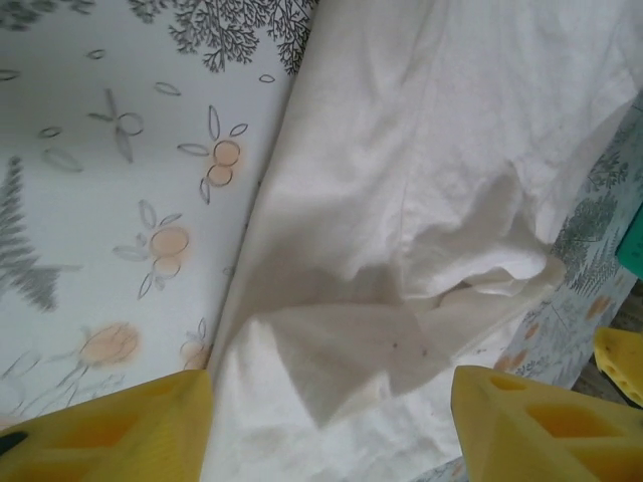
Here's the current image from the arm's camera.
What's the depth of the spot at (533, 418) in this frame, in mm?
67 millimetres
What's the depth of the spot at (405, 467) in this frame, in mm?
308 millimetres
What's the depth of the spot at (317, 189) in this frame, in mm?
164 millimetres
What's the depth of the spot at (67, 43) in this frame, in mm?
98 millimetres
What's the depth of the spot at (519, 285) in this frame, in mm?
236 millimetres
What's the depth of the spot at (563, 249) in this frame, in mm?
355 millimetres
